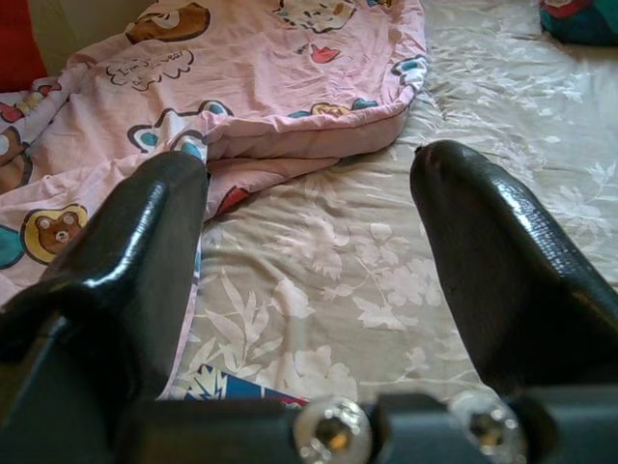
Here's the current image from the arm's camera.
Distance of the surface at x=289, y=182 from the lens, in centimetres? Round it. 55 cm
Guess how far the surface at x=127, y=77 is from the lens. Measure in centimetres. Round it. 70 cm
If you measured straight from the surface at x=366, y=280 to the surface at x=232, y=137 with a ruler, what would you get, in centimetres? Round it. 26 cm
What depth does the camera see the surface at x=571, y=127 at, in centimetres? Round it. 66 cm
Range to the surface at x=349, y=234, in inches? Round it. 20 in
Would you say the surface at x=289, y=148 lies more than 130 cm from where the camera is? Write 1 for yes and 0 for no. 0
